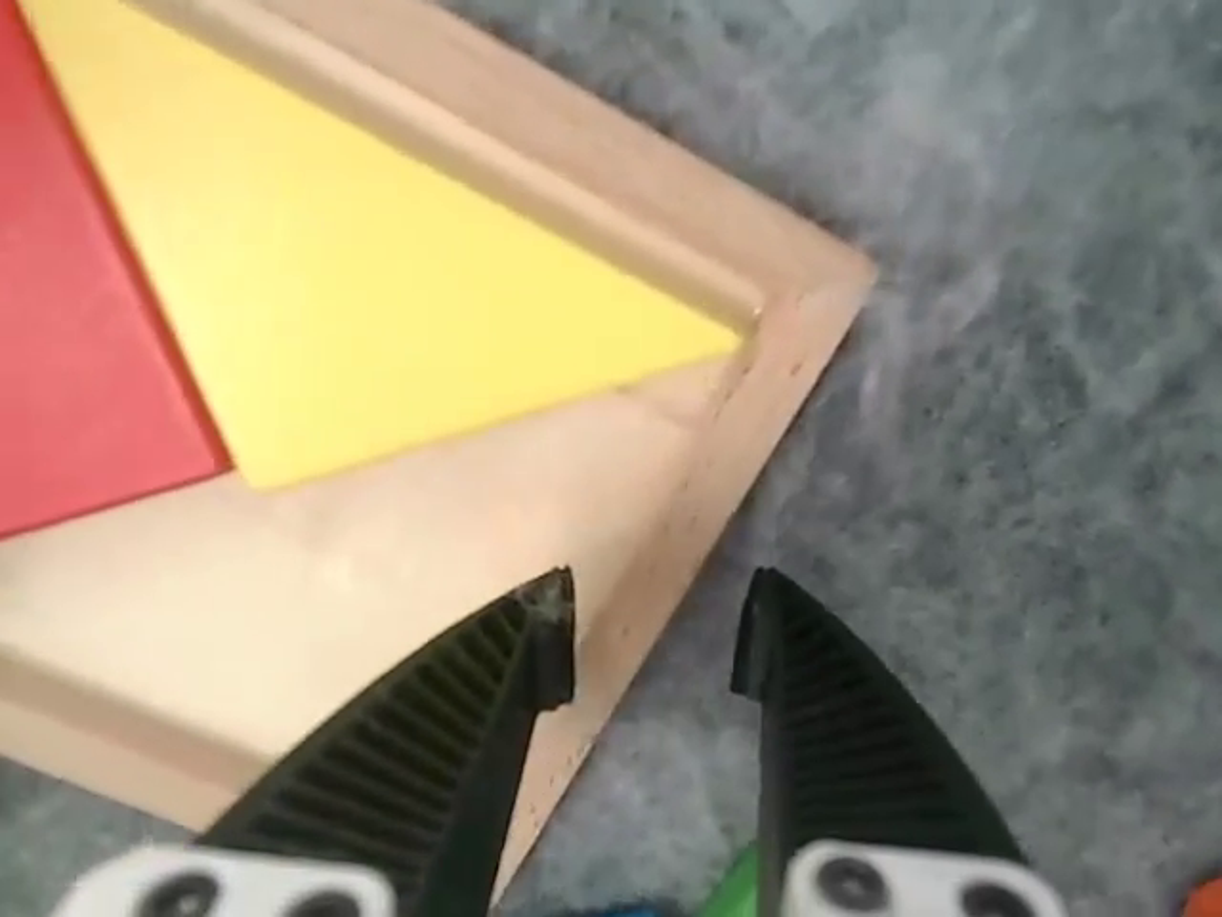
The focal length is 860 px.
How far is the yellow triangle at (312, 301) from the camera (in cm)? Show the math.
Physical size ≈ 4.6 cm
Opposite edges: (232, 455), (392, 148)
Size in the image = √((392 − 232)² + (455 − 148)²) = 346 px
Distance from the camera = focal length × physical size / size in the image = 860 × 4.6 / 346 = 11.4 cm
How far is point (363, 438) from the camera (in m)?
0.118
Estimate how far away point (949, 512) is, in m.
0.131
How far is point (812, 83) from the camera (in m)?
0.112
